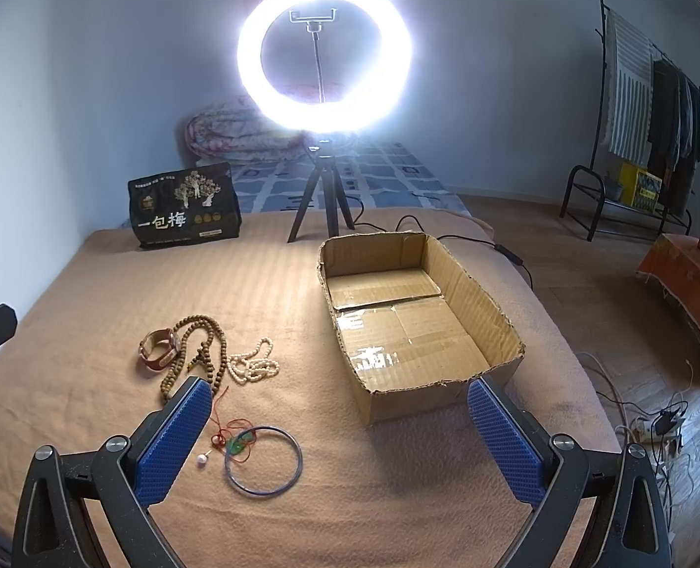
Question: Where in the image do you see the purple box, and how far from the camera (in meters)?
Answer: I can't tell, because I don't see any purple box.

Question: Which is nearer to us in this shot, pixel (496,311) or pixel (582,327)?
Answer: Pixel (496,311)

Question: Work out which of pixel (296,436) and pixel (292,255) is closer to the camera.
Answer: Pixel (296,436)

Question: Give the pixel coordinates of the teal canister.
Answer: I can't see the teal canister here.

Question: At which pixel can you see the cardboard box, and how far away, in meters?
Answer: (490,318), 0.318 metres

